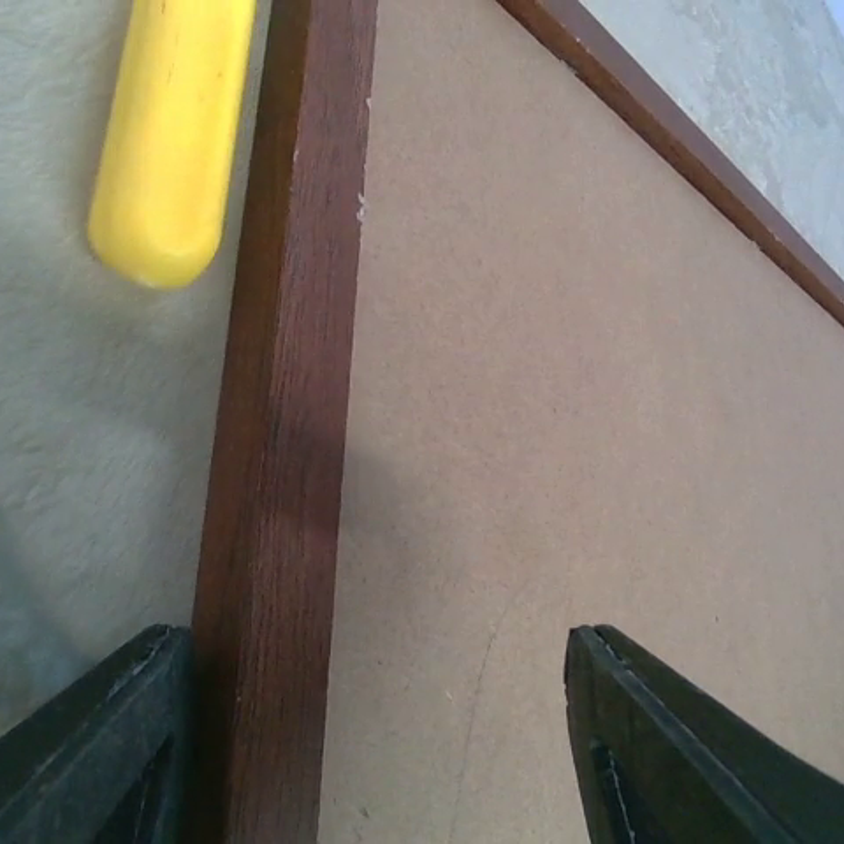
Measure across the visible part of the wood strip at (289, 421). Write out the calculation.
Physical size ≈ 2.0 cm
Opposite edges: (218, 416), (345, 425)
Apparent size = sqrt((345 - 218)^2 + (425 - 416)^2) = 127 px
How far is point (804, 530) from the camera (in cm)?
26.8
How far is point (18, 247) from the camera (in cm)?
9.4
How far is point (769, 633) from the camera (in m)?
0.231
